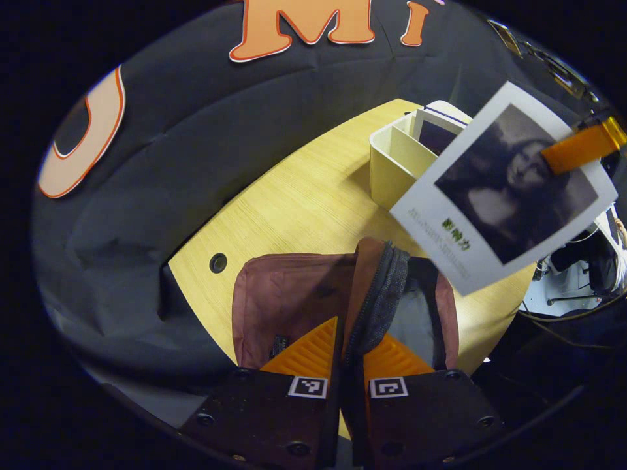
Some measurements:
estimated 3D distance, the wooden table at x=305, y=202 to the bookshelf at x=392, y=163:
240 mm
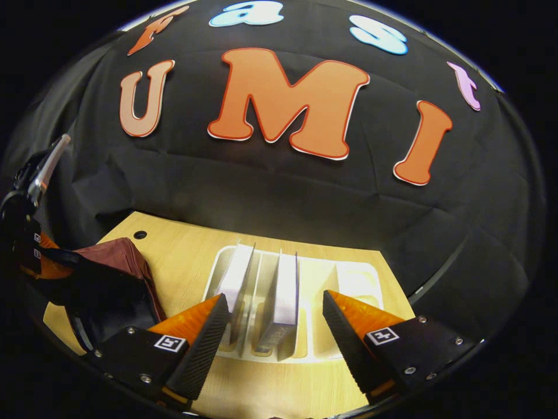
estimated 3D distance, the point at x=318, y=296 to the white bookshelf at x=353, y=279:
130 mm
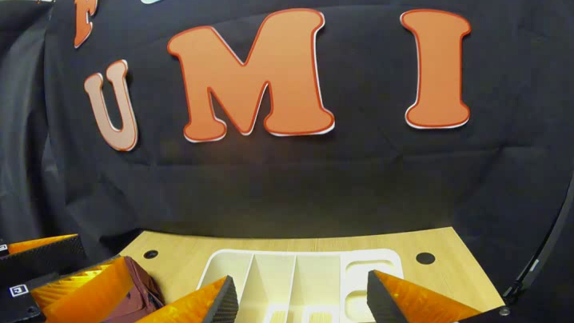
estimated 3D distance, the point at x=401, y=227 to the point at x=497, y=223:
332 mm
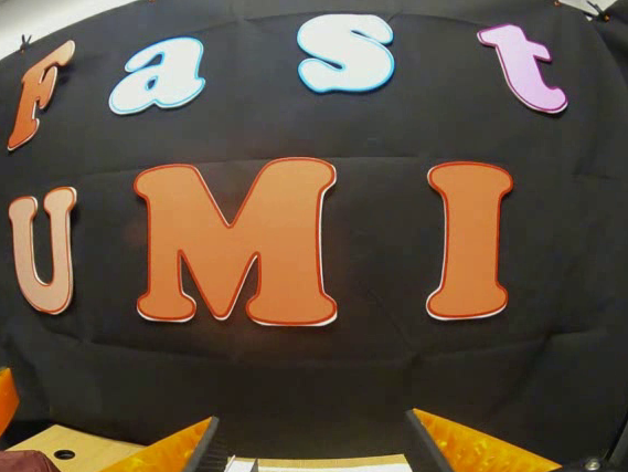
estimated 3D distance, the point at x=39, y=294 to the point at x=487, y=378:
938 mm
